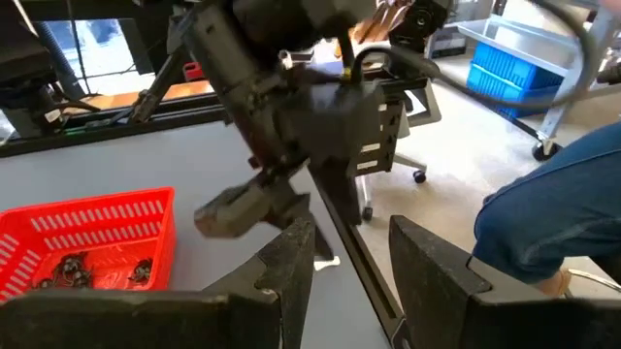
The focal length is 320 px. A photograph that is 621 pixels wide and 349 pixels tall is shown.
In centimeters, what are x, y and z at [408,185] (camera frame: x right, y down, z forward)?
(49.1, 4.0, 162.6)

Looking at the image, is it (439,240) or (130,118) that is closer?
(439,240)

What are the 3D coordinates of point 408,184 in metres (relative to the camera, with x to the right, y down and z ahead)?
(0.496, 0.035, 1.626)

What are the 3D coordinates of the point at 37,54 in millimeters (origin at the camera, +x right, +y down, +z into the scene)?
(-354, -158, 399)

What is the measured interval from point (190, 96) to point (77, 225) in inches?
11.88

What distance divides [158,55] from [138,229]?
0.595m

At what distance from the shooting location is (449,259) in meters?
0.072

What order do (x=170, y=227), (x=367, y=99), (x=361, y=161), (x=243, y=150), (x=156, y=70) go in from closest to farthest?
(x=367, y=99) → (x=170, y=227) → (x=243, y=150) → (x=361, y=161) → (x=156, y=70)

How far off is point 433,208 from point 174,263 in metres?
1.381

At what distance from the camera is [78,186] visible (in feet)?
1.279

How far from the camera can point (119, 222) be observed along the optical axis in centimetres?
30.8

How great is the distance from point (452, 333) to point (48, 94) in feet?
1.895

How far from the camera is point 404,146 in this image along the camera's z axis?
1.895m

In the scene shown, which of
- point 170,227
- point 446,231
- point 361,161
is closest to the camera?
point 170,227

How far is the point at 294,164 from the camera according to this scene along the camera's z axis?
0.781ft

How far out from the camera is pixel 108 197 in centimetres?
29.4

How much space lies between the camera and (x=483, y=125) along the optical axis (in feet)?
6.817

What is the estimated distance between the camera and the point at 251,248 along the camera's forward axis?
12.43 inches

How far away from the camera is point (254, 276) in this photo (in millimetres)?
64

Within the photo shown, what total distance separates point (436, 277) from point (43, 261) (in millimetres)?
376

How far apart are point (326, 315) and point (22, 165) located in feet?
1.507

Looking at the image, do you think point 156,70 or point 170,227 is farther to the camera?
point 156,70

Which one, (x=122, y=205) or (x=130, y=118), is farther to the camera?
(x=130, y=118)
